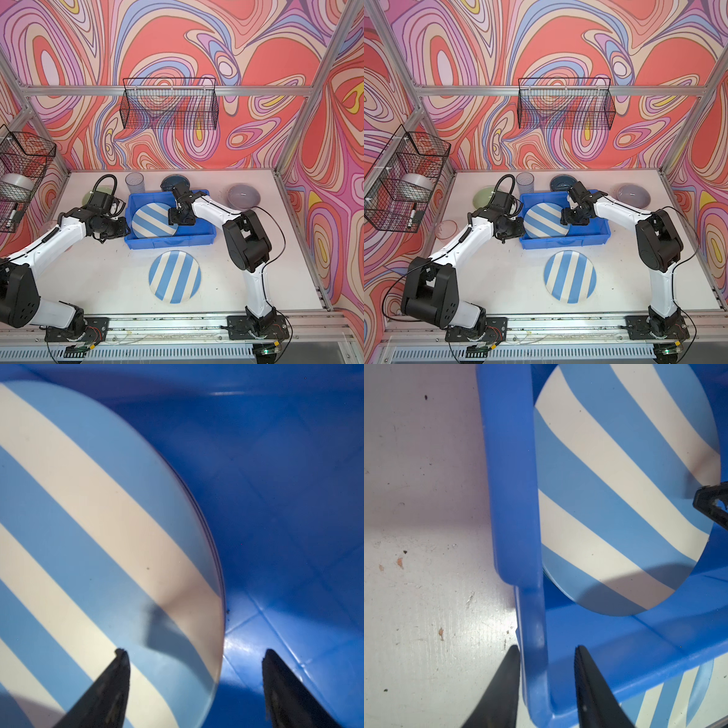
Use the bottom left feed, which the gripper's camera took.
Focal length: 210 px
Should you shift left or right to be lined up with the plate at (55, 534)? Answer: left
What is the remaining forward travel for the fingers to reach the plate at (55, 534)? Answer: around 1.4 inches
